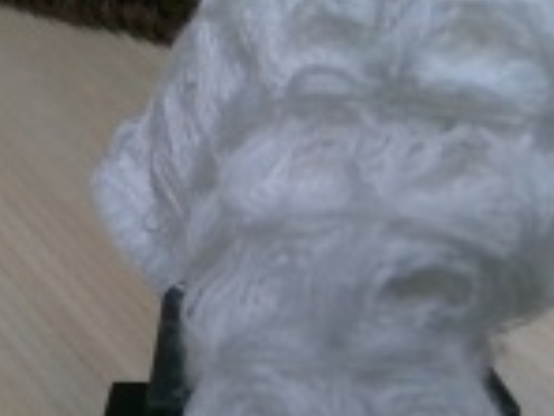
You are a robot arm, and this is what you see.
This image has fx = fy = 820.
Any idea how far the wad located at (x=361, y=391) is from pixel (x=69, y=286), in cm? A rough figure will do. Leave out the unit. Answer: 9
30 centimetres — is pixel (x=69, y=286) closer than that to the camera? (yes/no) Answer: yes
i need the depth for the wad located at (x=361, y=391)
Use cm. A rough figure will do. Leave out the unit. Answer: 7
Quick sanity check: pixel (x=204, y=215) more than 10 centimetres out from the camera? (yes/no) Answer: no
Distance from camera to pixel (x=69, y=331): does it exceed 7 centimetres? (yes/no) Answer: yes
